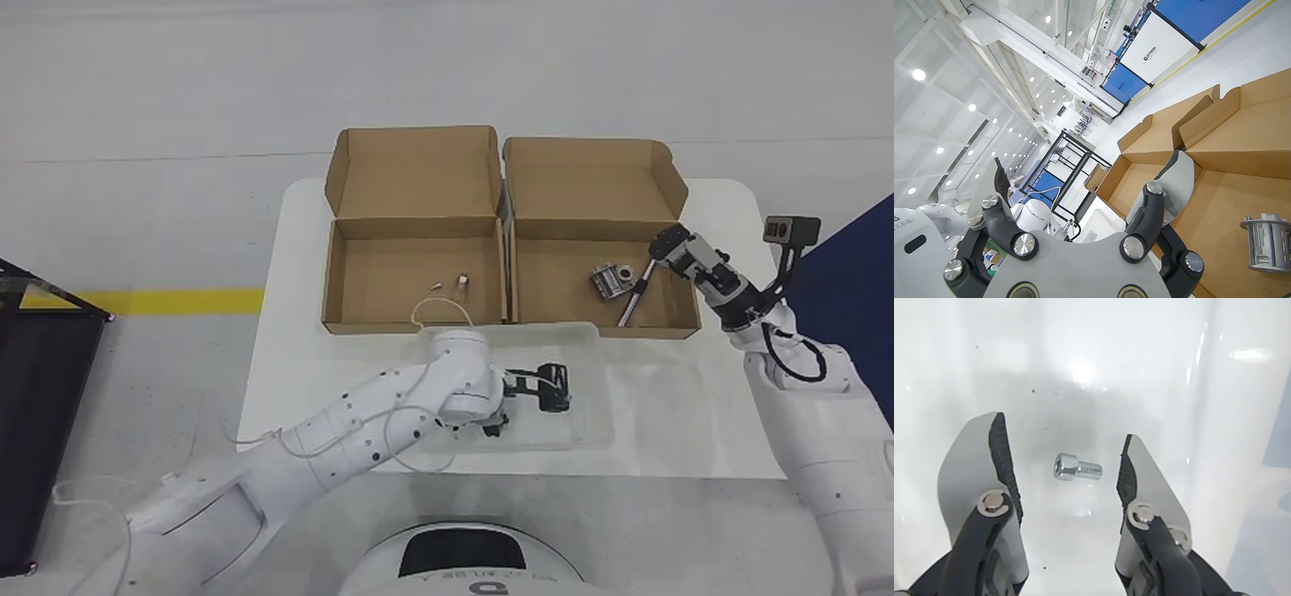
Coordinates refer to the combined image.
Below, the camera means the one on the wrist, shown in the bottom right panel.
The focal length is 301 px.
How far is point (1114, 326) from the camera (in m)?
0.12
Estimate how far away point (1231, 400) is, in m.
0.14
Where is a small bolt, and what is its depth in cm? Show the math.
Pixel: (1079, 469)
Opposite edges: (1054, 466), (1101, 466)
Apparent size = 1101 - 1054 = 47 px
Actual size ≈ 2.4 cm
Distance = focal length · actual size / apparent size = 301 · 2.4 / 47 = 15.4 cm
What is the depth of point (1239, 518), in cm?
16.5
